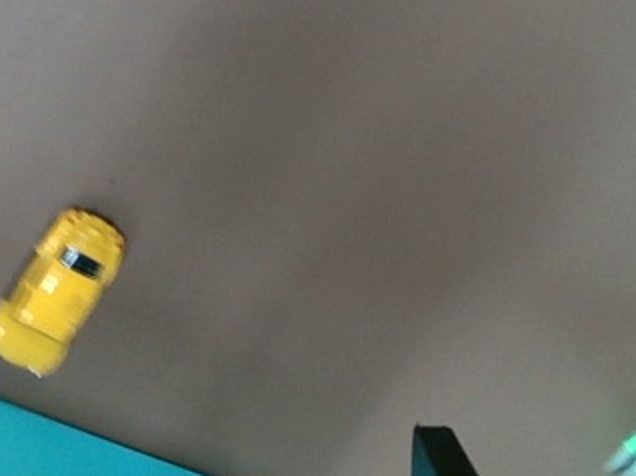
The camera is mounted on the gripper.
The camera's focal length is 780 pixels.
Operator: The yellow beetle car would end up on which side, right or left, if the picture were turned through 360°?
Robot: left
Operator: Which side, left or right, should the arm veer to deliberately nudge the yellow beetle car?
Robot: left
